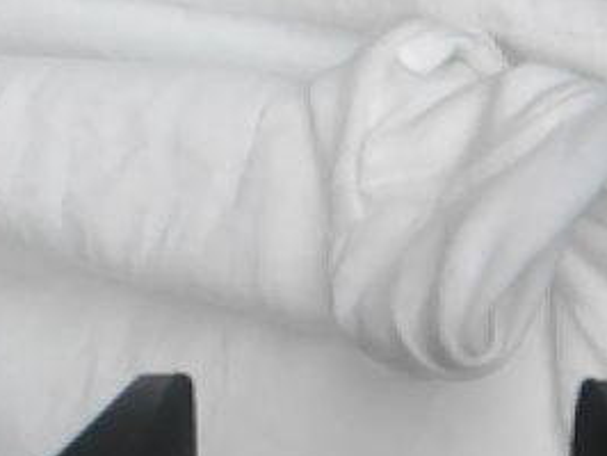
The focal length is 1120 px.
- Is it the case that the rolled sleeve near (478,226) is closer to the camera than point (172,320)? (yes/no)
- Yes.
